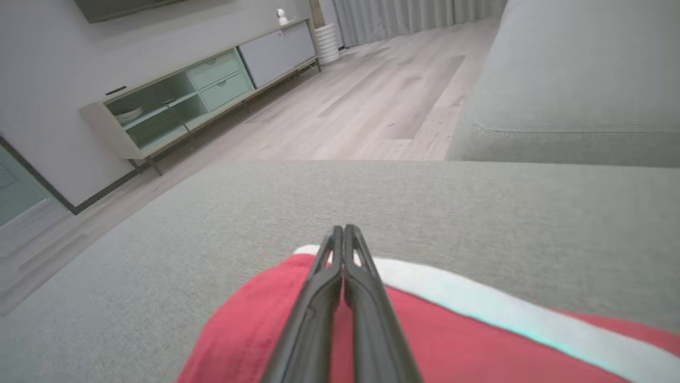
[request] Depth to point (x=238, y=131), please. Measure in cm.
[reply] 189.1
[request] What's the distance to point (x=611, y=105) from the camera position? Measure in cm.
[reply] 29.1
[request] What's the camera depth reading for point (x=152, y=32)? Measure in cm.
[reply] 166.4
